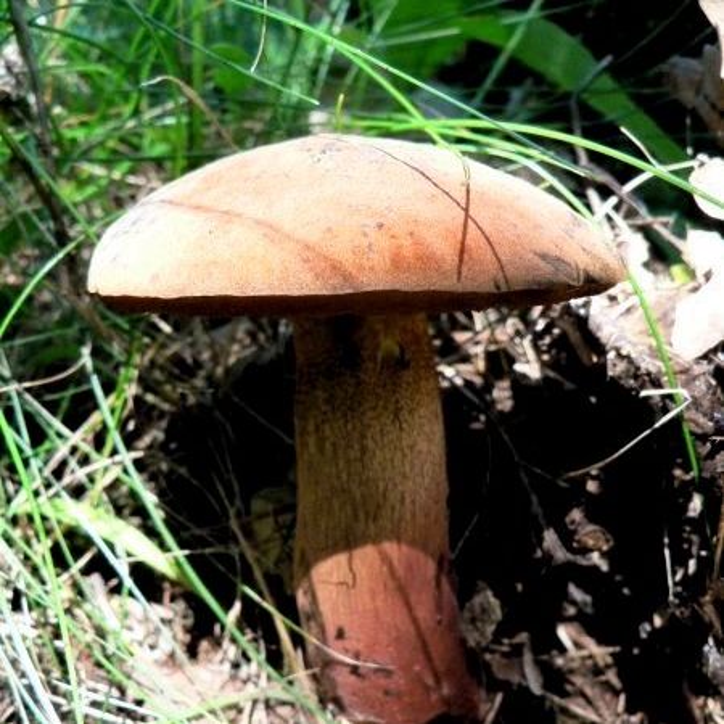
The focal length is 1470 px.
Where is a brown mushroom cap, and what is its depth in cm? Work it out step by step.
Location: (349, 237)
Edges: (103, 237), (600, 237)
Size in the image = 600 - 103 = 497 px
Actual size: about 9.7 cm
Distance = focal length * actual size / size in the image = 1470 * 9.7 / 497 = 28.7 cm
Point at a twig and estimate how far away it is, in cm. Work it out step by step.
Location: (641, 435)
Edges: (563, 478), (686, 391)
Size in the image = sqrt((686 - 563)^2 + (478 - 391)^2) = 151 px
Actual size: about 3.4 cm
Distance = focal length * actual size / size in the image = 1470 * 3.4 / 151 = 33.1 cm
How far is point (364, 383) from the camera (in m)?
0.332
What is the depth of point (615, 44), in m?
0.465
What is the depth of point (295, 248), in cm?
27.6
